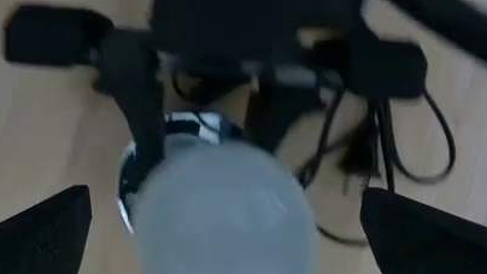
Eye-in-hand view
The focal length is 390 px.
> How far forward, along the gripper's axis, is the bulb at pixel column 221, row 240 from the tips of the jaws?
About 0.9 cm
